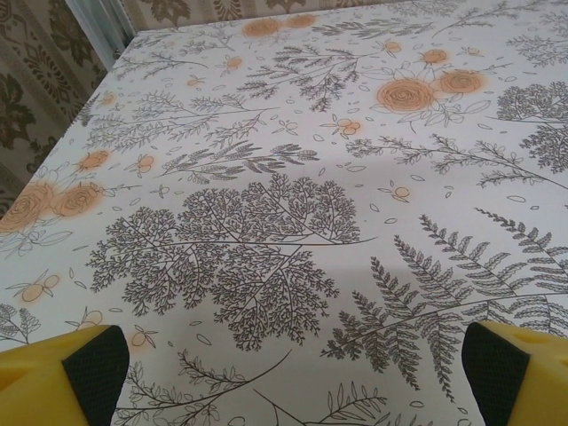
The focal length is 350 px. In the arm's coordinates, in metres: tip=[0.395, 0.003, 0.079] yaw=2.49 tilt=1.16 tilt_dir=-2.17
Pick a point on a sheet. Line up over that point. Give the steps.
Sheet: at (295, 199)
Where the gripper would land: (313, 395)
Gap right in the picture ~ -0.005 m
Gap up in the picture ~ 0.106 m
Picture right, in the arm's axes = (cos(yaw), sin(yaw)) = (cos(2.49), sin(2.49)) = (-0.795, 0.606)
Picture up, in the arm's axes = (-sin(yaw), cos(yaw)) = (-0.606, -0.795)
Move = gap right * picture right + gap up * picture up = -0.005 * (-0.795, 0.606) + 0.106 * (-0.606, -0.795) = (-0.060, -0.087) m
New position = tip + move = (0.395, 0.003) + (-0.060, -0.087) = (0.335, -0.084) m
Length of the move = sqrt((-0.060)**2 + (-0.087)**2) = 0.106 m
Lined up already (within 0.02 m)? 0.106 >= 0.02, so no
